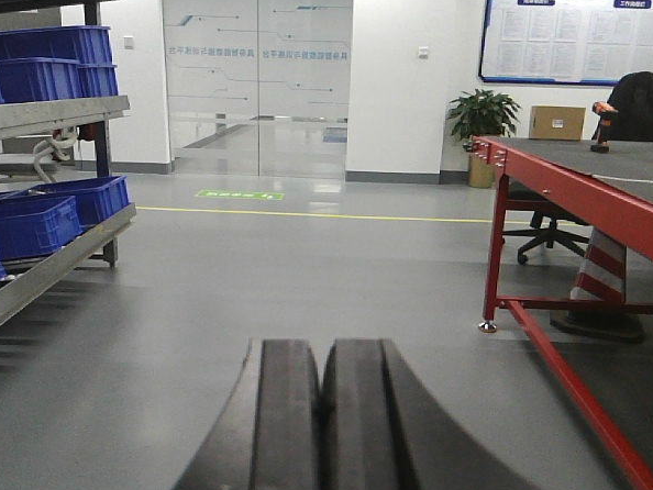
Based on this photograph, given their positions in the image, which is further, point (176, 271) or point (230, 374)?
point (176, 271)

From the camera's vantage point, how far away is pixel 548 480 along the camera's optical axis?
57.24 inches

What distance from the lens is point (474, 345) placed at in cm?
218.2

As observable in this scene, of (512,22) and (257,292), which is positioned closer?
(257,292)

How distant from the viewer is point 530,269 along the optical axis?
120.69 inches

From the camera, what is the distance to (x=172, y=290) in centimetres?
263.1

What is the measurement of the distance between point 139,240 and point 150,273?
0.61 metres

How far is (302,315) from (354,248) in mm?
1038

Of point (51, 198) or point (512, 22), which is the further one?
point (512, 22)

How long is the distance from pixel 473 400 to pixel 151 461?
100.7 centimetres

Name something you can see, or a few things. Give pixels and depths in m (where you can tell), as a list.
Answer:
- red table (568, 185): 1.527 m
- striped cone (598, 287): 2.259 m
- package (557, 121): 2.505 m
- scanner gun (601, 113)

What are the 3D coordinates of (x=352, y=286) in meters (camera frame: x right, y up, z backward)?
(0.130, -0.210, -2.751)

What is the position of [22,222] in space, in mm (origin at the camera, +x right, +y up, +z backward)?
(-1118, 83, -2005)

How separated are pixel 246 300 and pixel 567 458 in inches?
58.32

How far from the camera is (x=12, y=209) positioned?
2.24 metres

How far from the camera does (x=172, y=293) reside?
2587mm

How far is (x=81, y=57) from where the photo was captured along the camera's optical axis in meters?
2.27

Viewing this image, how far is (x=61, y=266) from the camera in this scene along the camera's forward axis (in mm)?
2010
